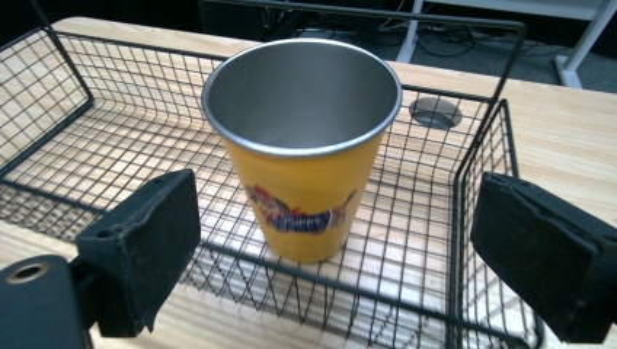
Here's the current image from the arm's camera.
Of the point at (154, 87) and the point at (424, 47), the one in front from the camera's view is the point at (154, 87).
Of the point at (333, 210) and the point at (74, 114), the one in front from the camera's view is the point at (333, 210).
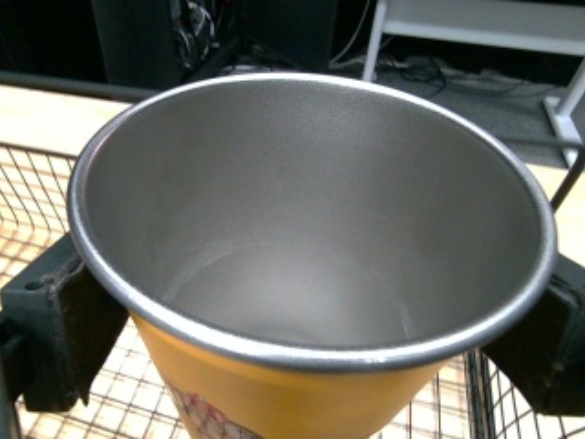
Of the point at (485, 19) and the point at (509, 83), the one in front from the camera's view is the point at (485, 19).
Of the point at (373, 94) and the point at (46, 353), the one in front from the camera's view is the point at (46, 353).
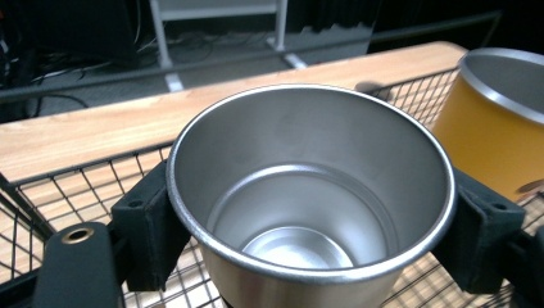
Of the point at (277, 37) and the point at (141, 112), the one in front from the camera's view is the point at (141, 112).
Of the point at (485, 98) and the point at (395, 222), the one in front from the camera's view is the point at (395, 222).
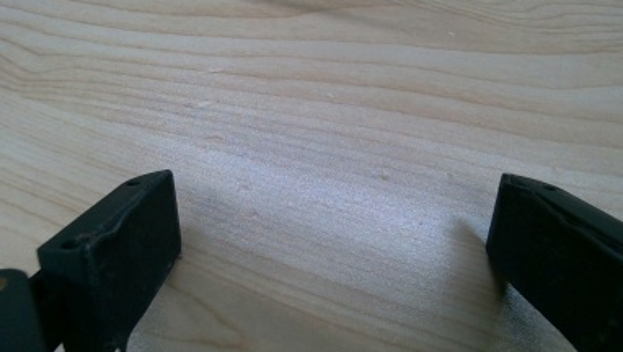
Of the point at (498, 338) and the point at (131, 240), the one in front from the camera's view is the point at (131, 240).
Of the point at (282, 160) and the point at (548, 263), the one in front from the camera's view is the point at (548, 263).
